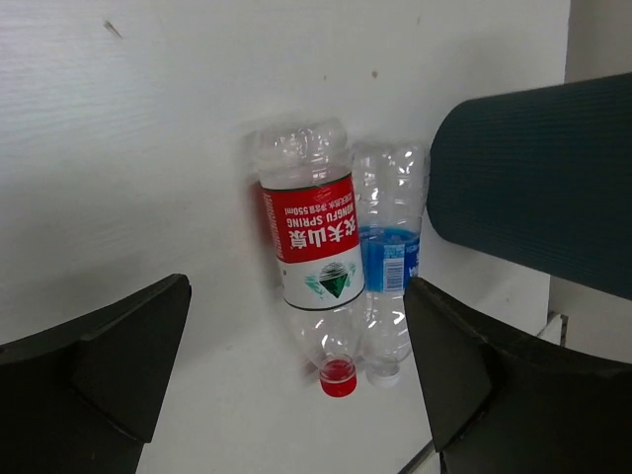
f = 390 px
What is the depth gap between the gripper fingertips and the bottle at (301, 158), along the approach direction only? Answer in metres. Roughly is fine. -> 0.11 metres
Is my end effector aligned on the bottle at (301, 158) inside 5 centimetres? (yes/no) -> yes
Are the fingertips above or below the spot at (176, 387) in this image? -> above
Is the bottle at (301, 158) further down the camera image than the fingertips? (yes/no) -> no
